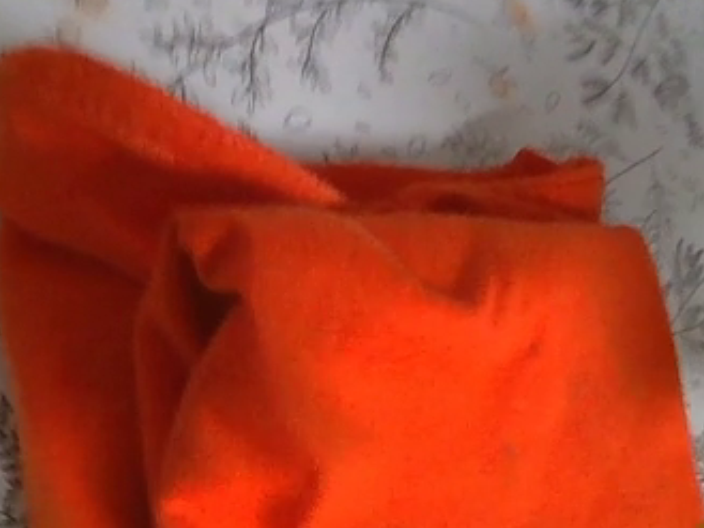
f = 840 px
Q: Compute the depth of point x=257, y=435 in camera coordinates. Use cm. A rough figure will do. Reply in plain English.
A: It's 14 centimetres away.
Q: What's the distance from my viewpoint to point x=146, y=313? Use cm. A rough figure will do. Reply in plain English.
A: It's roughly 15 centimetres from the lens.
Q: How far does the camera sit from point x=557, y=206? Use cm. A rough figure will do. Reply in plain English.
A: Around 25 centimetres.
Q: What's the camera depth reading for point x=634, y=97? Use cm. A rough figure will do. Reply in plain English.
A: 36 centimetres.
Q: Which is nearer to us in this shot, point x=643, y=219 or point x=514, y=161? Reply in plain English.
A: Looks like point x=514, y=161.
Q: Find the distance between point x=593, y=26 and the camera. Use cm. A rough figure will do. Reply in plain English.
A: 36 centimetres.
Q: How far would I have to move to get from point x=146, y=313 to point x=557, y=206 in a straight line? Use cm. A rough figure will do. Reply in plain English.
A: About 14 centimetres.
